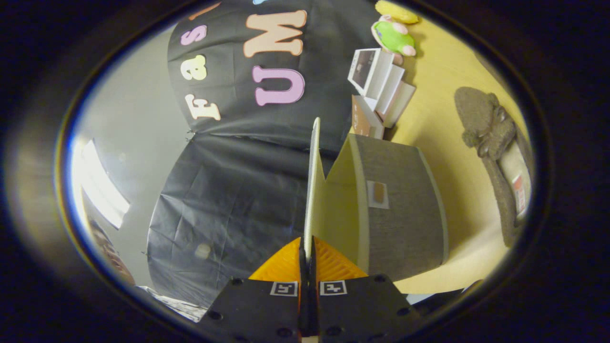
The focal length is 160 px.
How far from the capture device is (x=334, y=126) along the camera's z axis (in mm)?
922

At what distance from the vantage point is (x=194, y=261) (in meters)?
0.596

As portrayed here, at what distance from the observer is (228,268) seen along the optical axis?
2.035ft

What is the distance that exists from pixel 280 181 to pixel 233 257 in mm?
592

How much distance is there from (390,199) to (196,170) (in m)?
1.210

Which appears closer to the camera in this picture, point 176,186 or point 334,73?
point 334,73

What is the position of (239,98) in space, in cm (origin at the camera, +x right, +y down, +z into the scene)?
(-43.9, -57.6, 80.3)

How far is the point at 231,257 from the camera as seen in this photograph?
664mm

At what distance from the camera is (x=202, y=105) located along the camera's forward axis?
848 millimetres

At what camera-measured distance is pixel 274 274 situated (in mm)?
79

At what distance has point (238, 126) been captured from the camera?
103.1 centimetres

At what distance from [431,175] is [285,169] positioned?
2.870ft

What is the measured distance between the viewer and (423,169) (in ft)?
0.698

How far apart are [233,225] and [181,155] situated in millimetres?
893

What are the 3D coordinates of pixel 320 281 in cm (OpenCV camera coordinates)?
(0.6, 6.4, 6.6)

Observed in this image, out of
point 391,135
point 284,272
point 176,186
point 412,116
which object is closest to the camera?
point 284,272

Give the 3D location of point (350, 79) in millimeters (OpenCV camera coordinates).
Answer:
(165, -447, 491)

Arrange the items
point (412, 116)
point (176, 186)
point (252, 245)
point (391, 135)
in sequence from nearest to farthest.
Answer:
1. point (412, 116)
2. point (391, 135)
3. point (252, 245)
4. point (176, 186)

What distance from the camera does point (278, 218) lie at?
82.3 cm

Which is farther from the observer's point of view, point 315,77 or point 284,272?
point 315,77

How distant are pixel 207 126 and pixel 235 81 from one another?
580 mm

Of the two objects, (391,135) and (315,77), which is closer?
(391,135)

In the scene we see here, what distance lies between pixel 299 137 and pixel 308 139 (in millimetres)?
62
